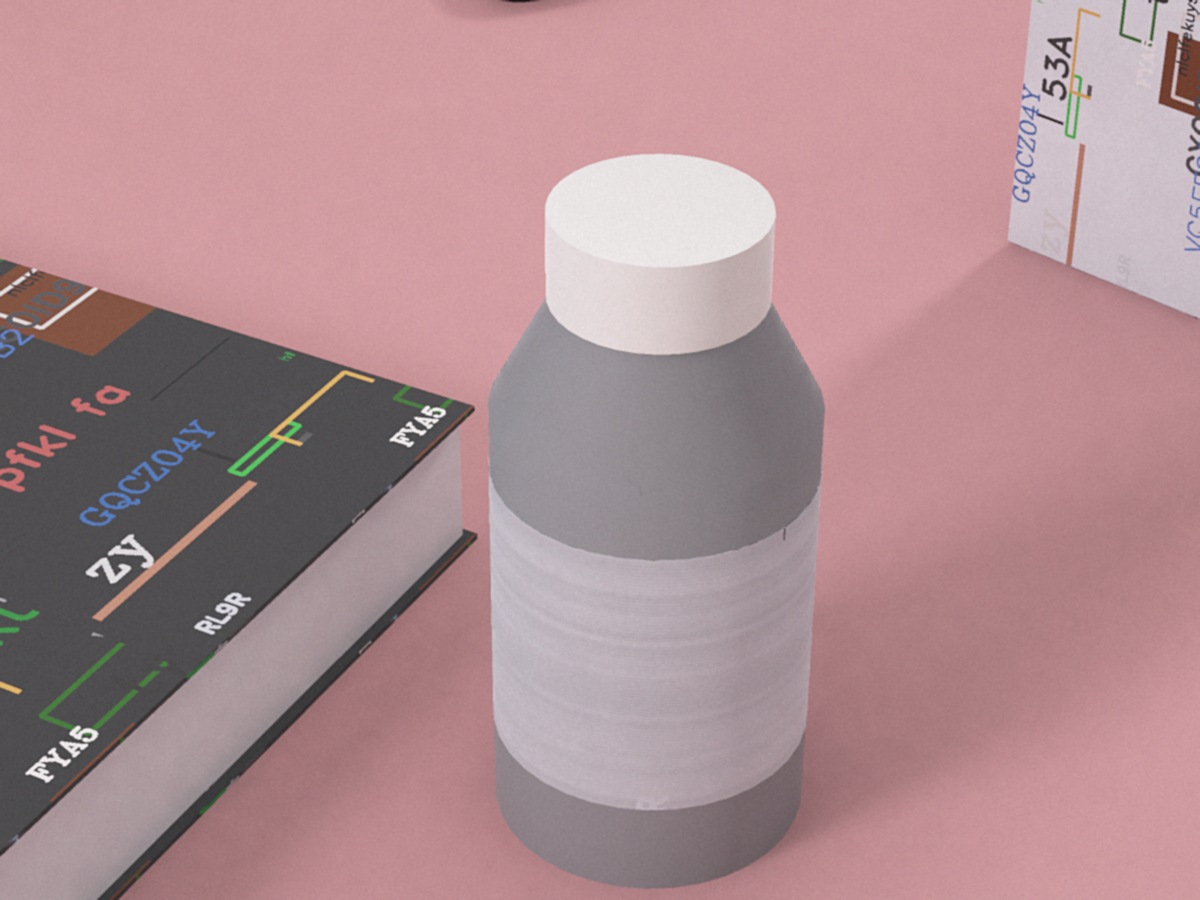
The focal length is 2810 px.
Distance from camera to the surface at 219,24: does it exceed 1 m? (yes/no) No
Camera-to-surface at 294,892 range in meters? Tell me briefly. Roughly 0.402 m.
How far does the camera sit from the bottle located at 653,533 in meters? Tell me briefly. About 0.367 m from the camera.
